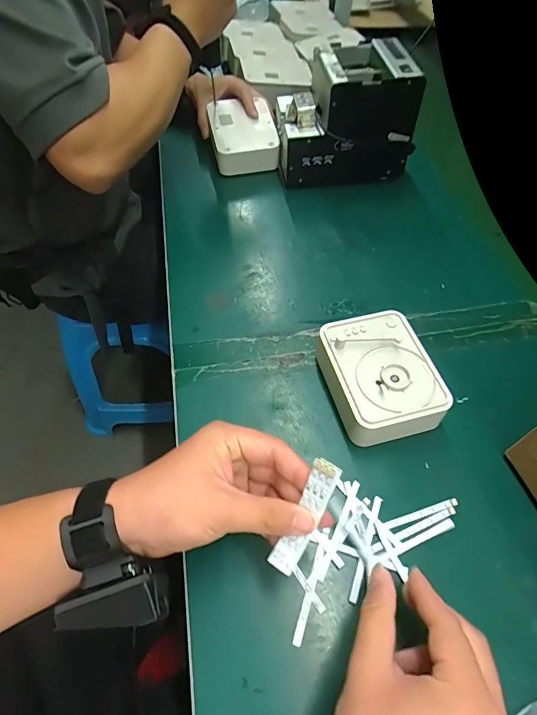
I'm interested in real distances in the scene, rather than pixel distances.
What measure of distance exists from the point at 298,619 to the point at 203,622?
73mm

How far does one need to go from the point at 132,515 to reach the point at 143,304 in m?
0.585

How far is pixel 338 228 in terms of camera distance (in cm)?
59.7

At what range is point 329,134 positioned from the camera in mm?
588

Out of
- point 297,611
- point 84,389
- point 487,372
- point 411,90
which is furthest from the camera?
point 84,389

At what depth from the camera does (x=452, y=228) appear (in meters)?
0.591

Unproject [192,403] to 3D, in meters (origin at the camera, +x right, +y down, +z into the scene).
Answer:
(-0.080, 0.049, 0.455)

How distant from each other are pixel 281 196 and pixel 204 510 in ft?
1.688

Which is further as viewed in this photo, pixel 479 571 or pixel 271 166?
pixel 271 166

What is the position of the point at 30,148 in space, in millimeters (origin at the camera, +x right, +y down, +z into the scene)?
(-270, -238, 488)

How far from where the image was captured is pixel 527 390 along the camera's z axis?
1.492ft

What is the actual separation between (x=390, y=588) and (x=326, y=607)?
2.65 inches

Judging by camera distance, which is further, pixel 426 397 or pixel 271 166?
pixel 271 166

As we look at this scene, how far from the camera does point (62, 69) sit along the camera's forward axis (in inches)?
16.10

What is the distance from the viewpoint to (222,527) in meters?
0.285

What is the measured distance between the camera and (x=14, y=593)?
0.283m

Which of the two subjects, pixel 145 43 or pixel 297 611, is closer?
pixel 297 611

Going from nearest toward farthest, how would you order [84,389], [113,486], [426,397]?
[113,486], [426,397], [84,389]

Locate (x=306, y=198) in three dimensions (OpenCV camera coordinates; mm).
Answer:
(57, -240, 648)

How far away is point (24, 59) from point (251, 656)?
0.551m

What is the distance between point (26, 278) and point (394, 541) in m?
0.712

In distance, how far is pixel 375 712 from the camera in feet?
0.787

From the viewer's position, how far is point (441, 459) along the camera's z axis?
0.412 metres
